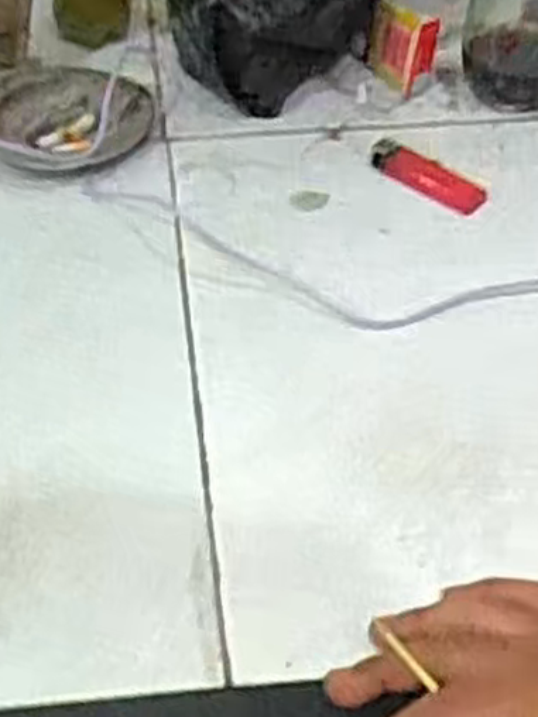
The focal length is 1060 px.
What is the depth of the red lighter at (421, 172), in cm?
65.8
